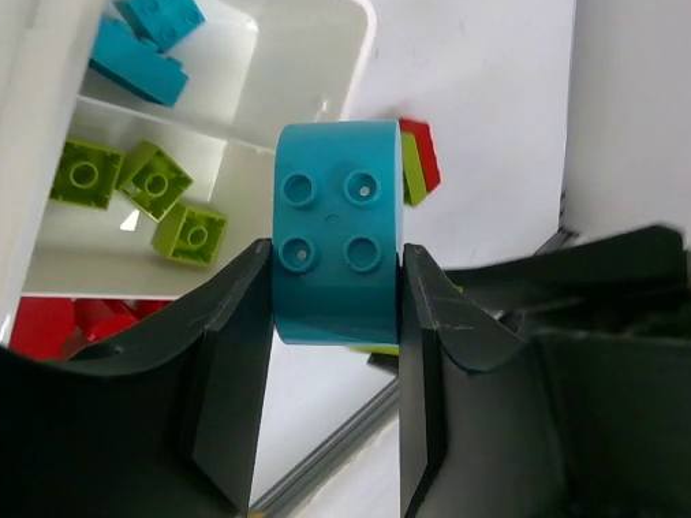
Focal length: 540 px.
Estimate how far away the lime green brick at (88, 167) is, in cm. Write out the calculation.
Real size ≈ 3.1 cm
Endpoints: (79, 204), (95, 145)
Size in pixels = √((95 − 79)² + (204 − 145)²) = 61 px
Depth = focal length × real size / size in pixels = 540 × 3.1 / 61 = 27.4 cm
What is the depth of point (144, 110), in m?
0.300
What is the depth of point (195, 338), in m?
0.080
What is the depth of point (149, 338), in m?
0.081
